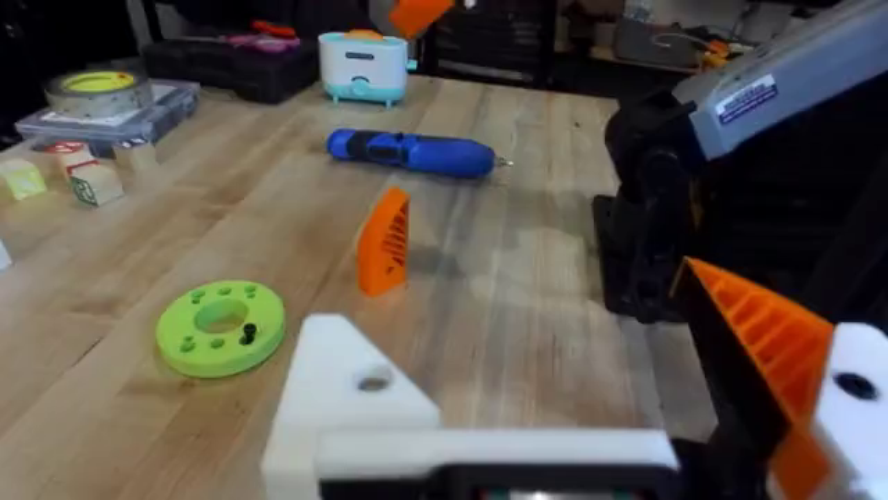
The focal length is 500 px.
* **gripper opening for the green disc at (219, 325):** 8.8 cm.
